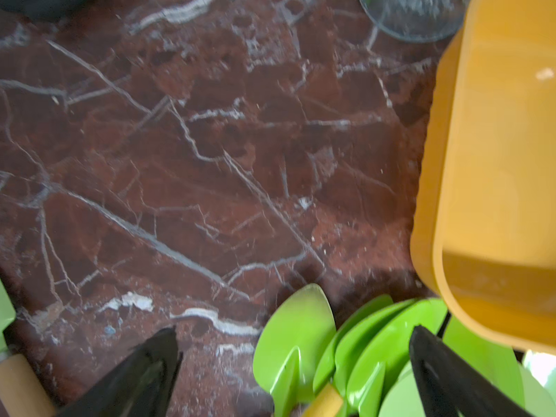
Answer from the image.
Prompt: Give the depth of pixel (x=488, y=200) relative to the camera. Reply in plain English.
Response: Pixel (x=488, y=200) appears at a camera distance of 19.8 cm.

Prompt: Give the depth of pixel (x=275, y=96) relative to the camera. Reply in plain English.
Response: Pixel (x=275, y=96) appears at a camera distance of 23.2 cm.

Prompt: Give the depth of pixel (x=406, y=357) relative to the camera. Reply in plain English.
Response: Pixel (x=406, y=357) appears at a camera distance of 19.2 cm.

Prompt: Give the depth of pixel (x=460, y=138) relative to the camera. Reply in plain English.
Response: Pixel (x=460, y=138) appears at a camera distance of 20.5 cm.

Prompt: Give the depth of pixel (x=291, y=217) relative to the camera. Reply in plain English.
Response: Pixel (x=291, y=217) appears at a camera distance of 22.2 cm.

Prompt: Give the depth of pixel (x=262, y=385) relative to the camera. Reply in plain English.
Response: Pixel (x=262, y=385) appears at a camera distance of 20.9 cm.

